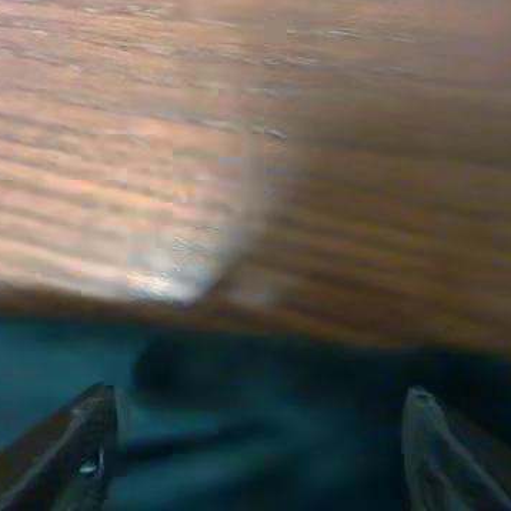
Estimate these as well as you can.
In the camera picture, the vertical way to aim at the dark fabric at pixel [261, 424] is down.
The approach depth from the fingertips to the dark fabric at pixel [261, 424] is about 15mm.
